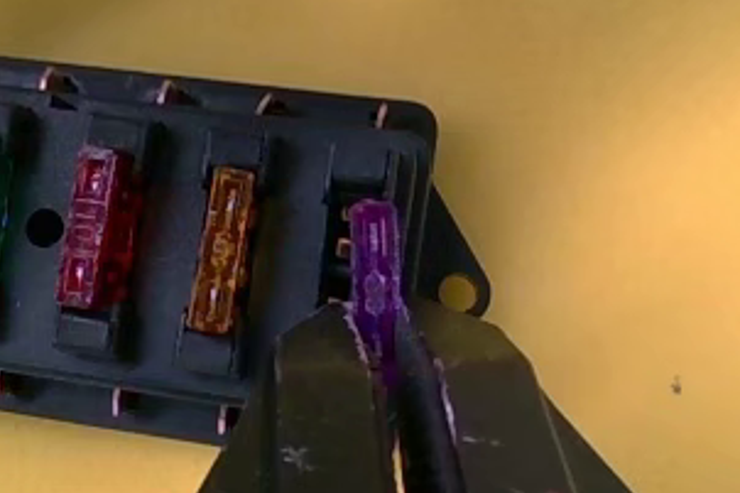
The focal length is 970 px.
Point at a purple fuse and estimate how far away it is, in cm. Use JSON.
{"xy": [373, 217], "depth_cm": 10.5}
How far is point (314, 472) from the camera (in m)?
0.07
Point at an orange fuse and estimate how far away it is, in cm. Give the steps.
Location: (231, 197)
Edges: (210, 332), (239, 170)
Apparent size = sqrt((239 - 210)^2 + (332 - 170)^2) = 165 px
Real size ≈ 2.0 cm
Distance from the camera = focal length * real size / apparent size = 970 * 2.0 / 165 = 11.8 cm
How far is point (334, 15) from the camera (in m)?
0.14
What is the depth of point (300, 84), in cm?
14.3
